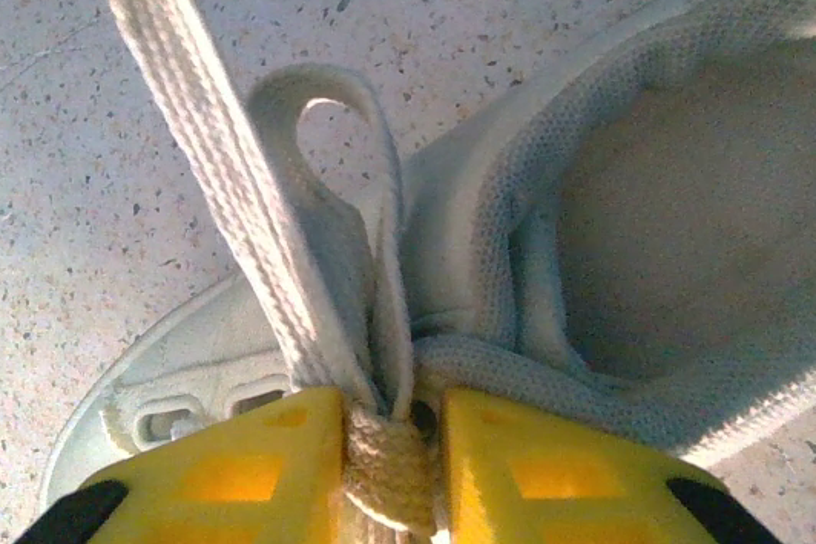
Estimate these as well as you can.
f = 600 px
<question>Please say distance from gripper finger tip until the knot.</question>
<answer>1.2 cm in a straight line.</answer>
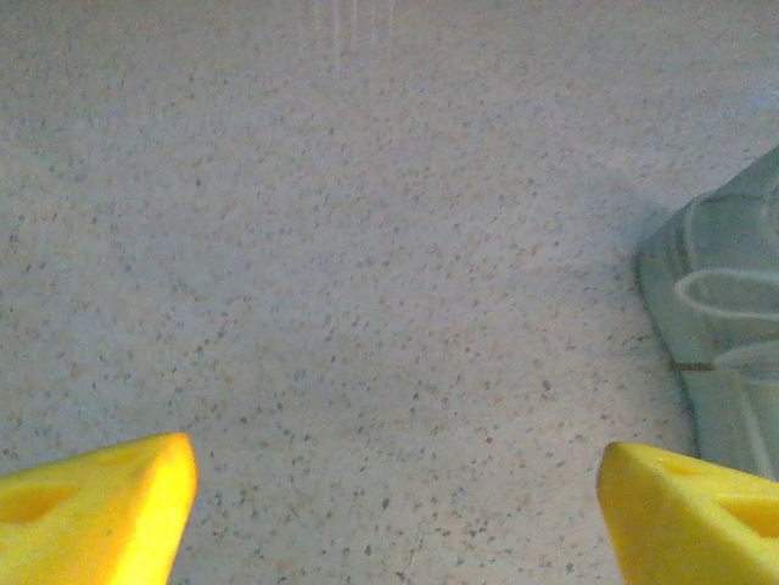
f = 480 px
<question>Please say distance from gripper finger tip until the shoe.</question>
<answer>20.0 cm in a straight line.</answer>
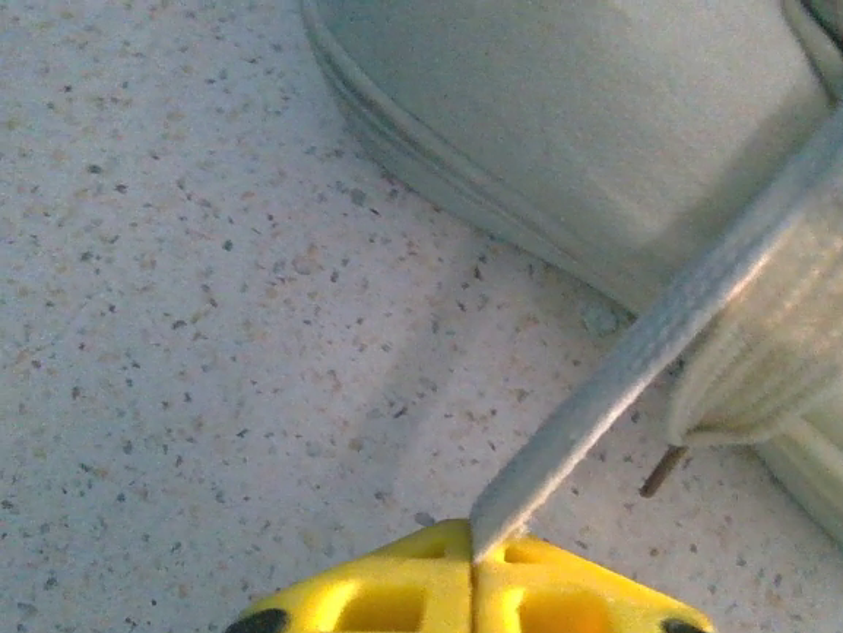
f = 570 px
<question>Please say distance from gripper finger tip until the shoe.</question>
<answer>6.7 cm in a straight line.</answer>
